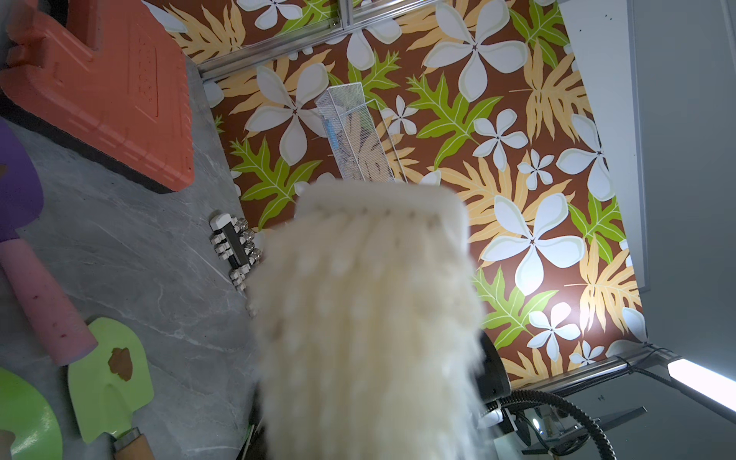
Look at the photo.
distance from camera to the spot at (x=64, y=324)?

20.5 cm

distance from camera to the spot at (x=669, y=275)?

95.1 cm

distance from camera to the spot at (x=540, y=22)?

68.5 cm

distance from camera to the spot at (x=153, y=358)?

30.3 cm

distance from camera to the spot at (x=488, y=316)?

70.2 cm

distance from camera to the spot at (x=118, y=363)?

26.1 cm

